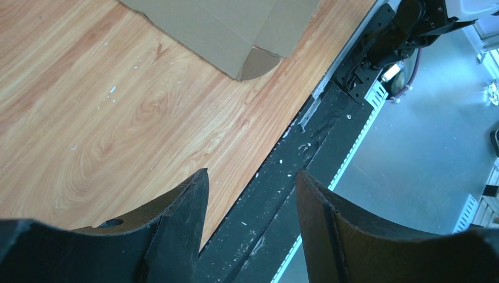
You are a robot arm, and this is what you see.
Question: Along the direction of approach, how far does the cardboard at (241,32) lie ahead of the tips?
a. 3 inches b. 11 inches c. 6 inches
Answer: b

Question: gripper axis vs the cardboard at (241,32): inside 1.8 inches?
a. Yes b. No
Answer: b

